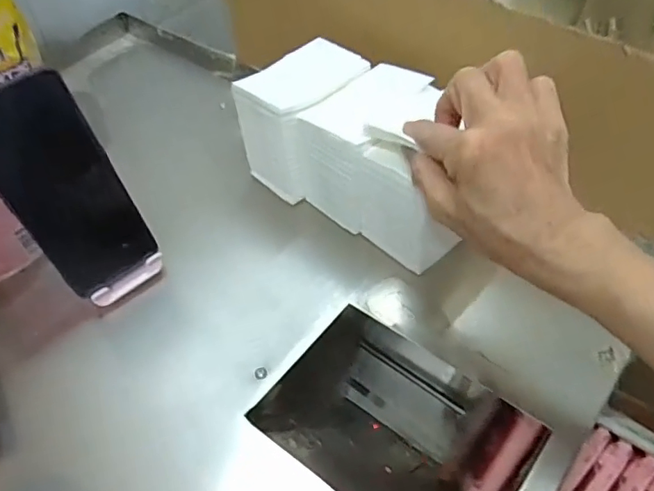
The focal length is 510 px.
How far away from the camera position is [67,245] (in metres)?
0.392

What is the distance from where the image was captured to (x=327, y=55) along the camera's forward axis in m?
0.471

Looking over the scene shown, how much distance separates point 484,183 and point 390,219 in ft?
0.426

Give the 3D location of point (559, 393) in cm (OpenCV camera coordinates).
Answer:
(17.1, 10.9, 37.4)

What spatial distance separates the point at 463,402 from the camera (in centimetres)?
47.5

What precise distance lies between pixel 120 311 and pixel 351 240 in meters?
0.213

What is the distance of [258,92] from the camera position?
0.435 metres

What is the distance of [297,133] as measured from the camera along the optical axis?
0.430m

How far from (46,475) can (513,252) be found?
15.57 inches

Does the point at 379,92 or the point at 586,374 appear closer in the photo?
the point at 586,374

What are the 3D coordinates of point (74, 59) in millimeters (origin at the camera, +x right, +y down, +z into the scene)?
(-332, -242, 691)

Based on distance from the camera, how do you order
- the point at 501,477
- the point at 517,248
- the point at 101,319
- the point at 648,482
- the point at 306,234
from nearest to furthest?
the point at 517,248 → the point at 648,482 → the point at 501,477 → the point at 101,319 → the point at 306,234

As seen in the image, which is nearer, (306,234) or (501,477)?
(501,477)

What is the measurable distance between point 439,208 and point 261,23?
33.6 centimetres

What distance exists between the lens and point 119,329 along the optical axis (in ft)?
1.450

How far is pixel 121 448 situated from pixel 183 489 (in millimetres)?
67

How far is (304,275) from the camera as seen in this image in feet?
1.551

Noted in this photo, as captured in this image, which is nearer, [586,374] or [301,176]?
[586,374]

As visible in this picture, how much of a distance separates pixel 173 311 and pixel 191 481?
155 millimetres

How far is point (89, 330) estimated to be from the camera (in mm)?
430

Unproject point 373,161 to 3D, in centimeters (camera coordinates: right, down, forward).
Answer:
(3.4, -6.1, 39.0)

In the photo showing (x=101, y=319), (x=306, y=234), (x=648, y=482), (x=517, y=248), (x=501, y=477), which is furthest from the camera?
(x=306, y=234)

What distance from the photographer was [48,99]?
35.5cm
